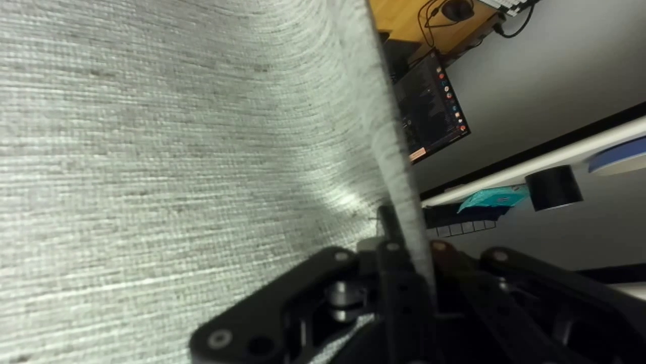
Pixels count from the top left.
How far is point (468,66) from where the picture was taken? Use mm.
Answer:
1514 mm.
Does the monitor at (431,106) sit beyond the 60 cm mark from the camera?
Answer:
Yes.
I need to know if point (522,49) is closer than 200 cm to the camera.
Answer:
Yes.
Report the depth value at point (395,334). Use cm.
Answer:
8.0 cm.
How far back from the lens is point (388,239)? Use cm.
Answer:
13.3 cm.
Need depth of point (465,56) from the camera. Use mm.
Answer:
1516 mm.
